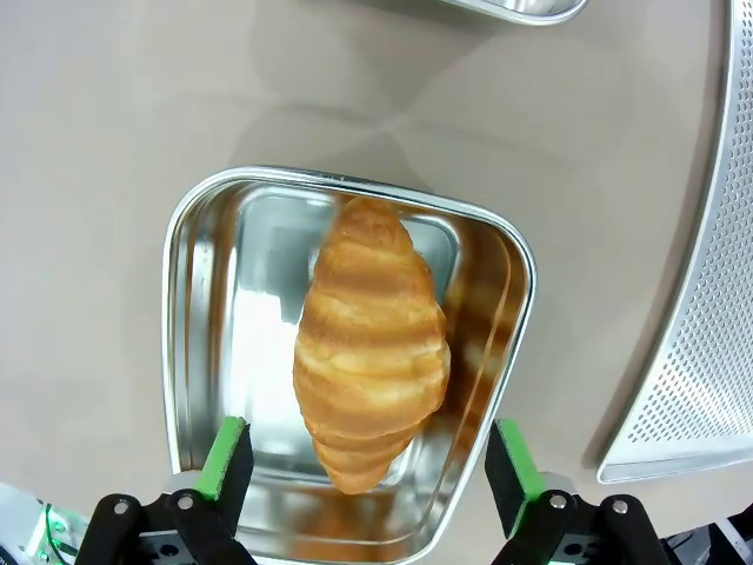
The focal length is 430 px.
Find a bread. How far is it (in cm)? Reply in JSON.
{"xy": [372, 352], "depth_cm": 15.9}
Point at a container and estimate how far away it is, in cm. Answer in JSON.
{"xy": [247, 232], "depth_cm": 17.7}
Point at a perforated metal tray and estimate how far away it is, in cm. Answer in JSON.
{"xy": [688, 423], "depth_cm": 25.6}
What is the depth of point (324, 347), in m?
0.160
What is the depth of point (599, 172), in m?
0.182
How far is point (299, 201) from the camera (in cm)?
17.4
